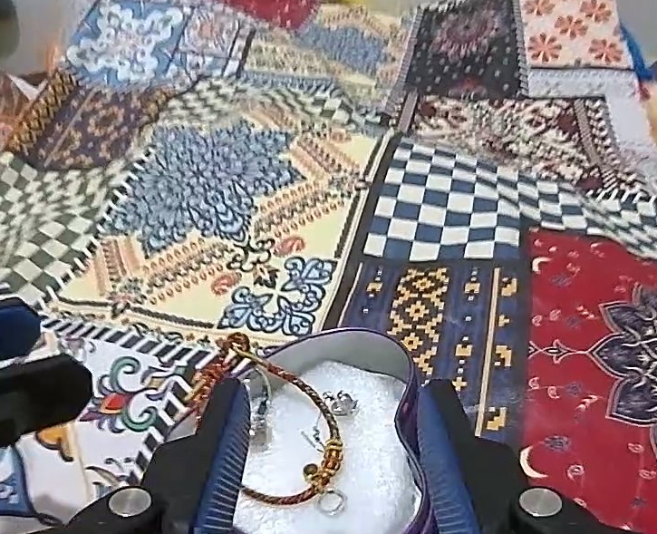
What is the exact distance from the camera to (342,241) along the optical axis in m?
0.308

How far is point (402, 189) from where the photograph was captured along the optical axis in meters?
0.332

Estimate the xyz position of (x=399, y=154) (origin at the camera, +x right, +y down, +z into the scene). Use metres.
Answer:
(0.047, -0.074, 0.364)

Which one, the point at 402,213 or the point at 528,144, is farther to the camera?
the point at 528,144

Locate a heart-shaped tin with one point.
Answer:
(411, 384)

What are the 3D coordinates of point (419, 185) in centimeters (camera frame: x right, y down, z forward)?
(5.5, -4.9, 33.5)

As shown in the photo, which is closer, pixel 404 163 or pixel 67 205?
pixel 404 163

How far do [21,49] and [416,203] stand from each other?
1759mm

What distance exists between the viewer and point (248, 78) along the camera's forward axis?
22.19 inches

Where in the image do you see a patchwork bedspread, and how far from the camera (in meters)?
(255, 167), 0.360 meters

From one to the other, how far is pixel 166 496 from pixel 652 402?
204mm

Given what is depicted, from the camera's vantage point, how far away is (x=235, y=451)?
0.099m

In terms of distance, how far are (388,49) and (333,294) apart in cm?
48.9

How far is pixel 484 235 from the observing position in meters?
0.298

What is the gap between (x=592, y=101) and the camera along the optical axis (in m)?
0.540

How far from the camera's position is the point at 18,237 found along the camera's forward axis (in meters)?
0.364

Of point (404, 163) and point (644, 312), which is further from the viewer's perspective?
point (404, 163)

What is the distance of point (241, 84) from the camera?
1.842ft

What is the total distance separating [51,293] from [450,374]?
242mm
